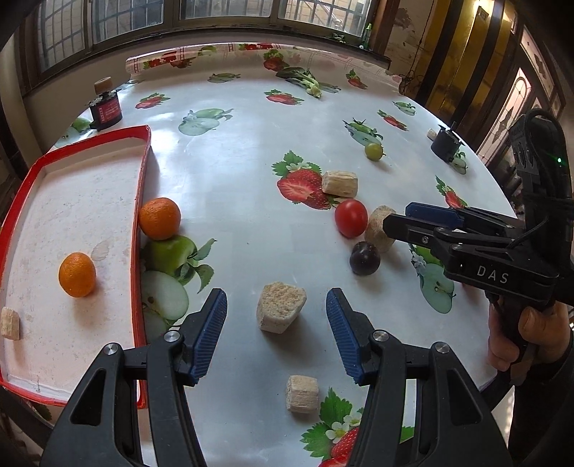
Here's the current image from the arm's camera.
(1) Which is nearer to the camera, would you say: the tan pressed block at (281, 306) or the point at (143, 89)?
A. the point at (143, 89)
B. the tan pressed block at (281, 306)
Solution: B.
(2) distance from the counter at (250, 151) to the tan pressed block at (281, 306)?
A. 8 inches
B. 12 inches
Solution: A.
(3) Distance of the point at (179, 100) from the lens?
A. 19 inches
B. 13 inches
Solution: B.
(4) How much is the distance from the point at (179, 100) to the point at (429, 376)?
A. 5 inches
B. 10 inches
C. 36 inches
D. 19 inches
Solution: D.
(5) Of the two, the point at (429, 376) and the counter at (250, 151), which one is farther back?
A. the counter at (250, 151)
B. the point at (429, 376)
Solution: A.
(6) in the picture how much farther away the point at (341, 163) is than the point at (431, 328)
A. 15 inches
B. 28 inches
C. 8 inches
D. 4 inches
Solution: D.
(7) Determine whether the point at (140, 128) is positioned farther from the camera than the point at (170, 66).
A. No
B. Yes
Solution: A.
